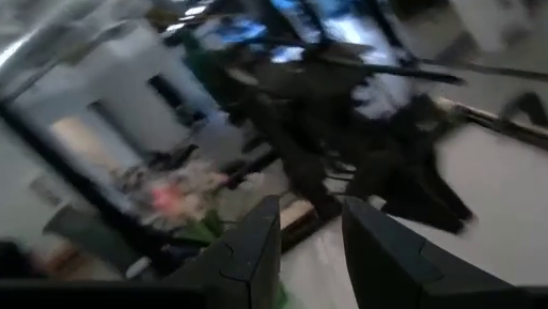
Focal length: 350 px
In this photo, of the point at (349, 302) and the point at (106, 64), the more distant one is the point at (106, 64).
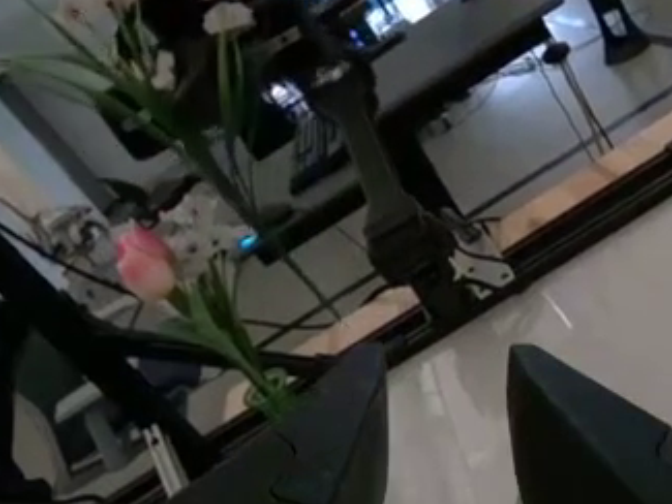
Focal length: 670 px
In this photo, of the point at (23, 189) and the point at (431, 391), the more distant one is the point at (23, 189).
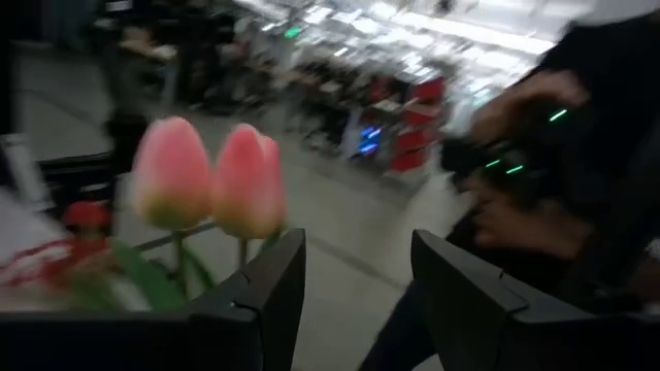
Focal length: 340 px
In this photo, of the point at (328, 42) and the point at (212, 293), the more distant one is the point at (328, 42).
